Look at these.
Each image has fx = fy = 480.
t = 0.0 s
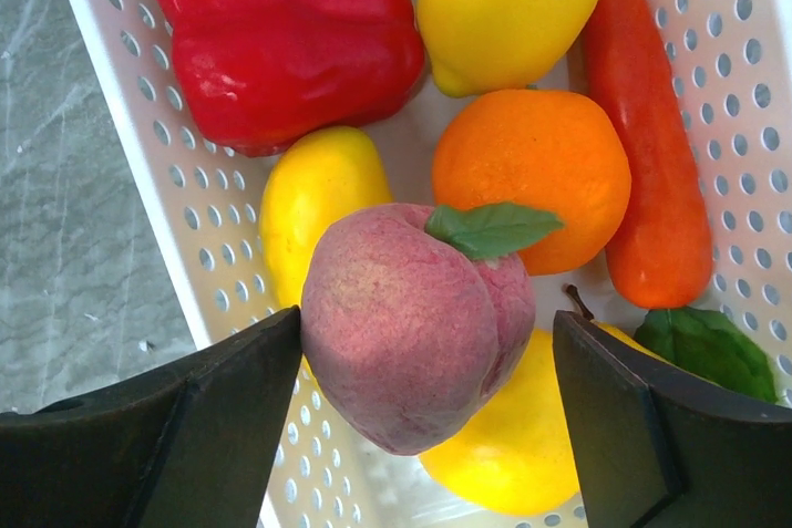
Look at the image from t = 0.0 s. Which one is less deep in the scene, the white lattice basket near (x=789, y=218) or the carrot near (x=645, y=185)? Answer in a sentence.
That's the white lattice basket.

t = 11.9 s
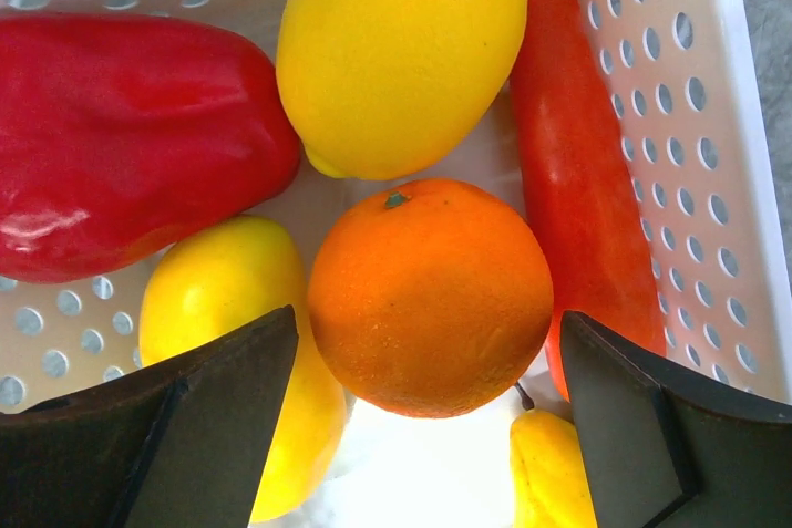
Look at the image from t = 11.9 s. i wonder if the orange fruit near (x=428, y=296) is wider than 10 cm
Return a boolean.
False

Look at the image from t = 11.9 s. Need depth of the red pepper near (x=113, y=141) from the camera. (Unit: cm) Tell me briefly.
12.3 cm from the camera.

